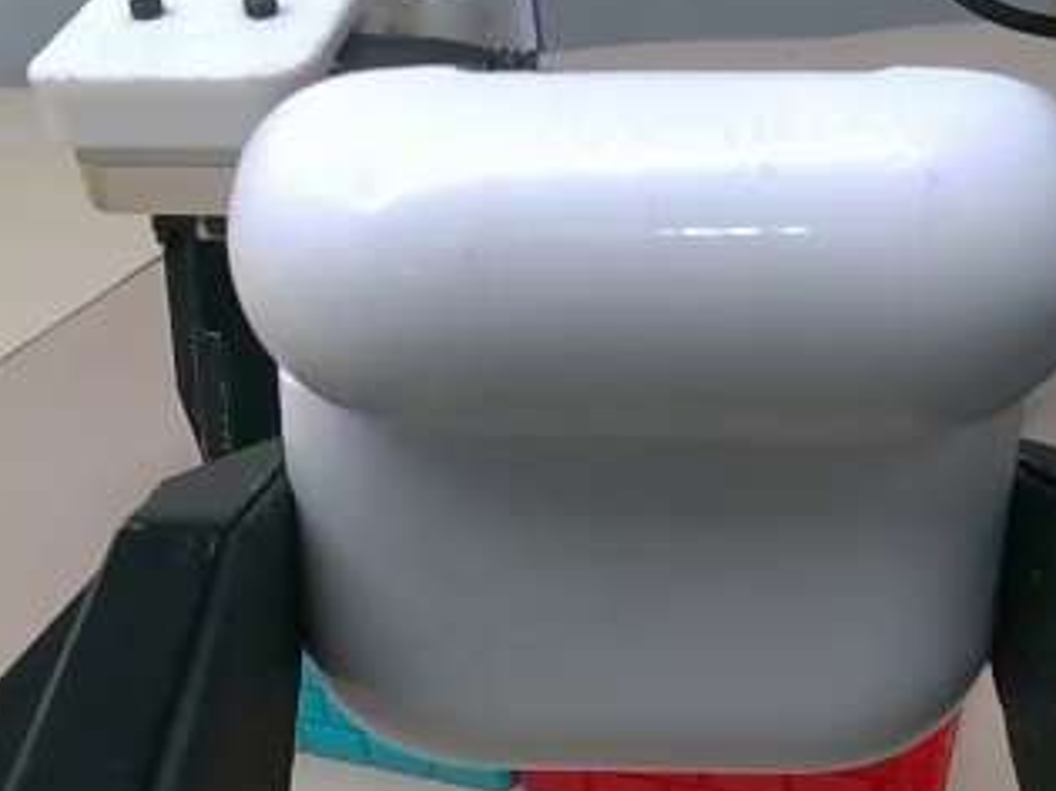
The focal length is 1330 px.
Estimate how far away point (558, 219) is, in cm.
7.2
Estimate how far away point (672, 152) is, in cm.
7.3
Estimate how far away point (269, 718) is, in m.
0.085
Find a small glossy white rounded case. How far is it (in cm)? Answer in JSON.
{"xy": [662, 360], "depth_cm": 7.4}
